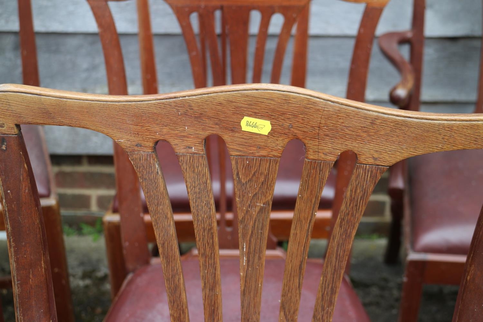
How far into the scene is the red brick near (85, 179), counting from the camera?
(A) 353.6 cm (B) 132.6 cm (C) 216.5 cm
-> C
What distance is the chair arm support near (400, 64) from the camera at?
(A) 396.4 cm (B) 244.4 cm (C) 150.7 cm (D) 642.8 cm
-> C
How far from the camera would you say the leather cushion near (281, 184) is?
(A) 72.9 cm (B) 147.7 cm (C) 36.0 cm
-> B
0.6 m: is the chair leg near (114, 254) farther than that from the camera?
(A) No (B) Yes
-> B
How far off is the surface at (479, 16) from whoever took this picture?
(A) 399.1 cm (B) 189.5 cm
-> B
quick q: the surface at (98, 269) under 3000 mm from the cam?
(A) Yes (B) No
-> A
